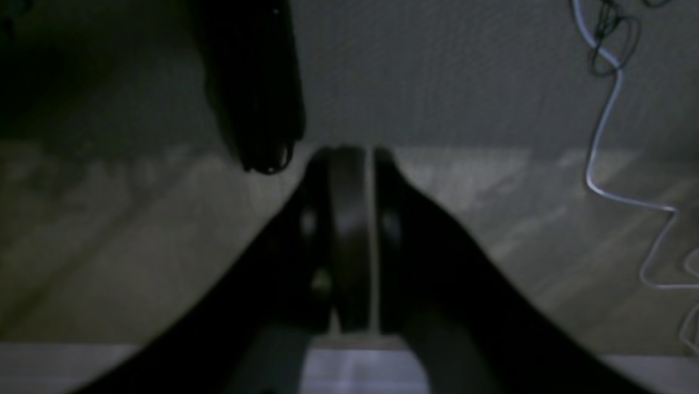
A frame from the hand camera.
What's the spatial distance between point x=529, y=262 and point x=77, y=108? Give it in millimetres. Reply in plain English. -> The direct distance between point x=529, y=262 and point x=77, y=108 works out to 836 millimetres.
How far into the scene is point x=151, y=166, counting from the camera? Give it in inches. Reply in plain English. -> The distance from the camera to point x=151, y=166 is 29.4 inches.
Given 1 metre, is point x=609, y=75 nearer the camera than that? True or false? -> True.
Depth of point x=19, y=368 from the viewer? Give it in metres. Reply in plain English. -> Relative to the camera, point x=19, y=368 sits at a depth of 1.053 metres.
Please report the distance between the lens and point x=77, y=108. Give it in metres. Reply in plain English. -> The z-distance from the camera to point x=77, y=108 is 0.685 metres.
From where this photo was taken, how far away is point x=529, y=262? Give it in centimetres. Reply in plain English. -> In this image, the depth of point x=529, y=262 is roughly 86.3 centimetres.
